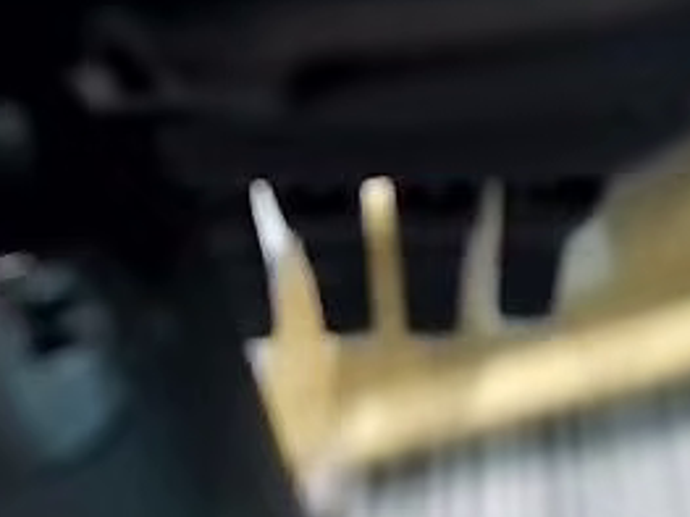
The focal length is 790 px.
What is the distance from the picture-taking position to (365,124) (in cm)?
6.2

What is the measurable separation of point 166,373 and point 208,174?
0.02 metres

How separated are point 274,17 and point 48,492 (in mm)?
37

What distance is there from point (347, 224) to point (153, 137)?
0.04 m

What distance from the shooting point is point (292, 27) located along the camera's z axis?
56 millimetres

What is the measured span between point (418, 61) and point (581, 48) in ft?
0.04

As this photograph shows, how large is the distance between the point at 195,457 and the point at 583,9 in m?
0.05

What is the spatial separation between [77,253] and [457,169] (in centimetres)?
3.1

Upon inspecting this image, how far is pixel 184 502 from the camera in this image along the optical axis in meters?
0.07

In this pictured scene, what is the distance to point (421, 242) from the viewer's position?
0.11m

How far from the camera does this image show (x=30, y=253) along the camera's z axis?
61 mm

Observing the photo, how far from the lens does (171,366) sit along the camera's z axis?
66 millimetres

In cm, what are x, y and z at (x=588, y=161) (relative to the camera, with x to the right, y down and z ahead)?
(2.1, -0.8, 6.6)

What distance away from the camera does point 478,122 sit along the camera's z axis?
0.06 m

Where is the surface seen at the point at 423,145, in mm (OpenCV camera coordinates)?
(7, -9, 65)

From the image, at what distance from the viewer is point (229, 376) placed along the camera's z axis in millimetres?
73

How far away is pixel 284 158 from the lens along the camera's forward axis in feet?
0.22

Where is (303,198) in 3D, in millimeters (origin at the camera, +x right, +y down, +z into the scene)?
(-5, -7, 100)
